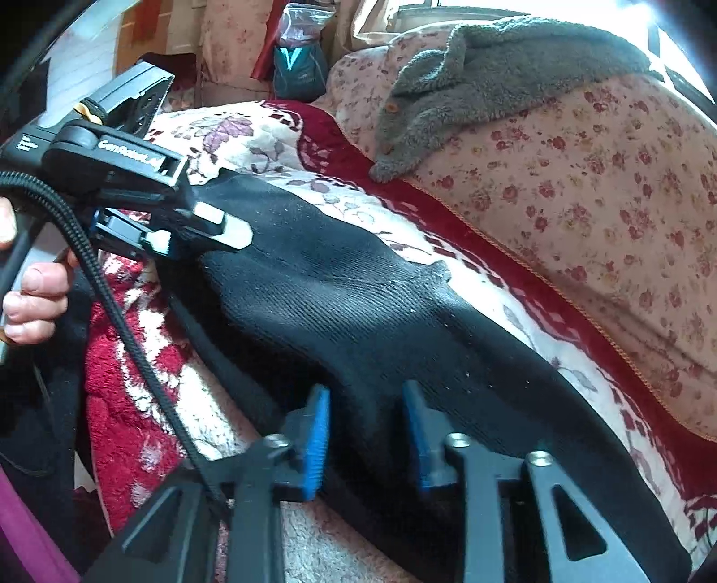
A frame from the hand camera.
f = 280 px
Question: Estimate how far from the lens pixel (x=287, y=242) is. Answer in a sentence.
Answer: From the lens, pixel (x=287, y=242) is about 7.4 inches away.

Question: Pixel (x=424, y=172) — depth? Answer in a sentence.
Answer: Pixel (x=424, y=172) has a depth from the camera of 17.4 inches.

Question: Work out how far pixel (x=393, y=321) is from the camera's viewpoint. Answer in a sentence.
Answer: In this image, the depth of pixel (x=393, y=321) is roughly 5.7 inches.

Question: Give an estimate of the distance between pixel (x=349, y=428) and pixel (x=424, y=172). Answer in a sentence.
Answer: Pixel (x=349, y=428) and pixel (x=424, y=172) are 18.5 inches apart.

